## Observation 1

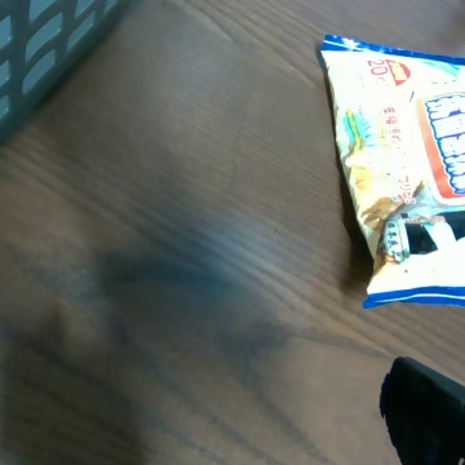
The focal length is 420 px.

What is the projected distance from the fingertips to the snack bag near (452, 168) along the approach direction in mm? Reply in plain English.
About 170 millimeters along the axis.
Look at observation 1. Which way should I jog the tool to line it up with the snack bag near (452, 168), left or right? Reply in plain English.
Right for the snack bag near (452, 168).
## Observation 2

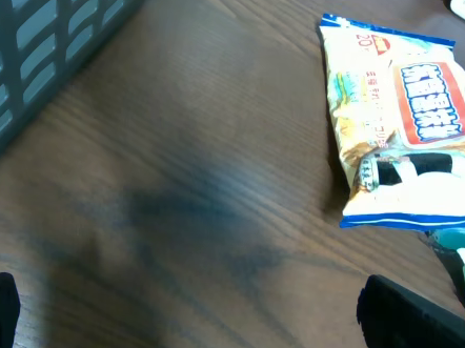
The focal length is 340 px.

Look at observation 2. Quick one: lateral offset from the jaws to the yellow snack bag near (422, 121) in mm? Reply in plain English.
Around 167 millimeters right.
